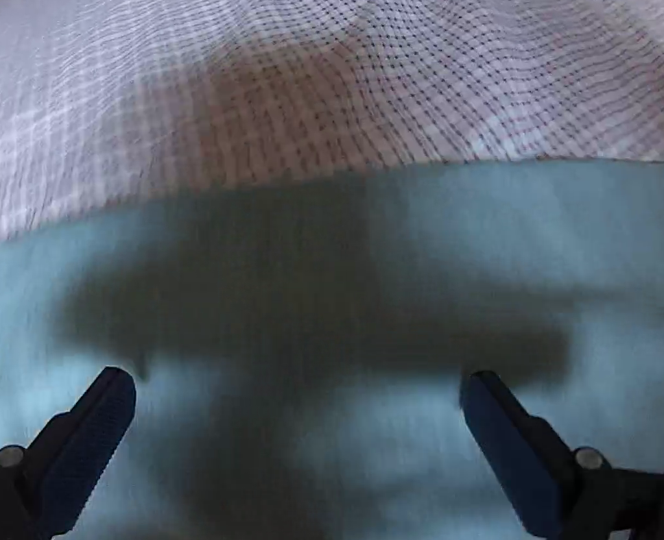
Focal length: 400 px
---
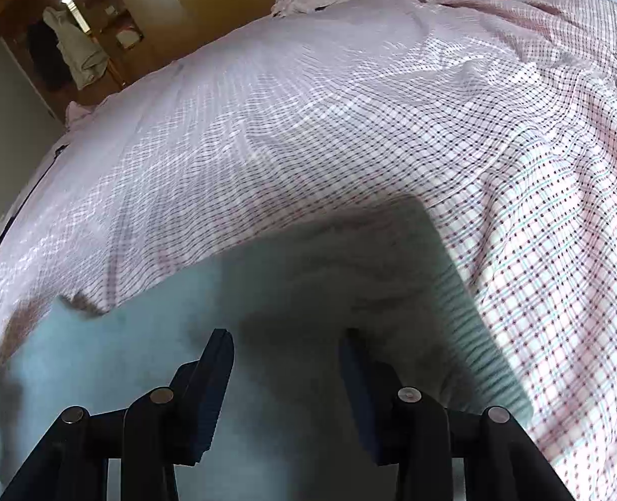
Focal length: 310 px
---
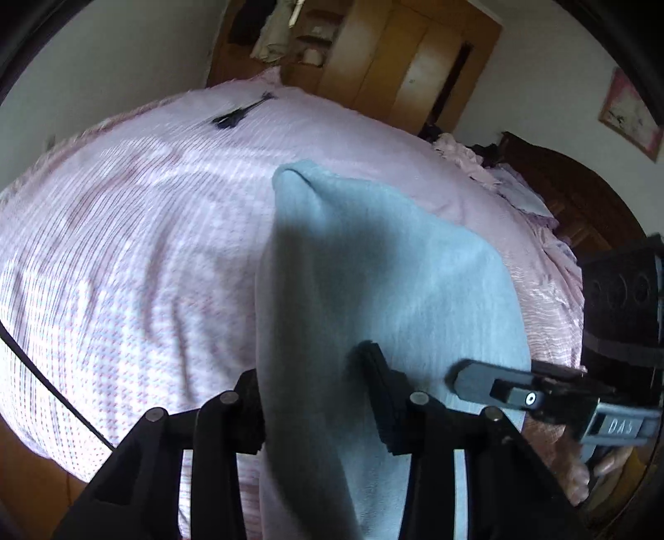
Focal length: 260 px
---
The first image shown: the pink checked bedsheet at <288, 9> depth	0.21 m
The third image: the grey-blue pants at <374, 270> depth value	0.12 m
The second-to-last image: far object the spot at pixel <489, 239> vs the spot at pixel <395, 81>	the spot at pixel <395, 81>
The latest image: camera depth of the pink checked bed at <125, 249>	0.18 m
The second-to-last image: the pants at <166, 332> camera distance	0.17 m
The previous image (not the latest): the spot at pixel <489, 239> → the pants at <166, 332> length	0.19 m
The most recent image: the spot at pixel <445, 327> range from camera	0.12 m
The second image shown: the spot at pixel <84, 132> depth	0.87 m
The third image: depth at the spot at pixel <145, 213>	0.22 m
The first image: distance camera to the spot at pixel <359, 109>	0.17 m
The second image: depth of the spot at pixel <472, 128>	0.20 m
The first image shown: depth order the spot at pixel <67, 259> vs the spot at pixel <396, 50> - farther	the spot at pixel <396, 50>
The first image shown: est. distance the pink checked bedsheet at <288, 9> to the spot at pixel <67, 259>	0.19 m
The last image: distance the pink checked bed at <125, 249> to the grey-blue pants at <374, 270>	0.22 m
